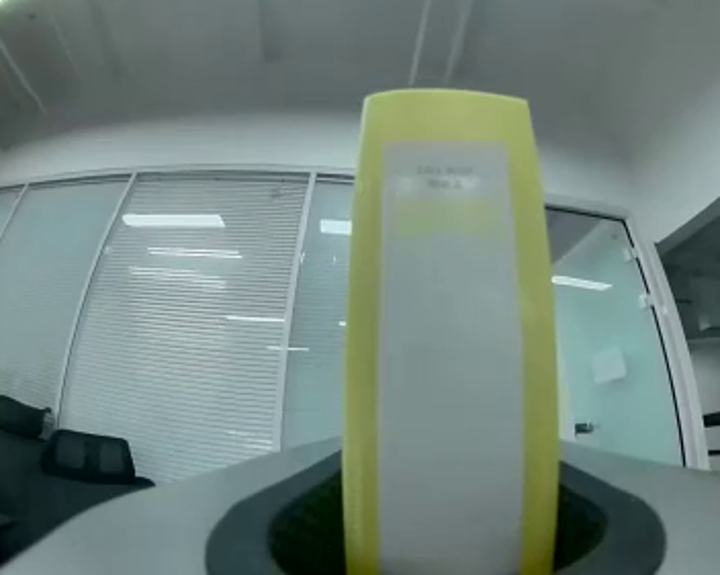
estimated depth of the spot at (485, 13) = 1.56 m
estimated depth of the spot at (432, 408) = 0.07 m
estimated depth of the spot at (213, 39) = 1.91 m
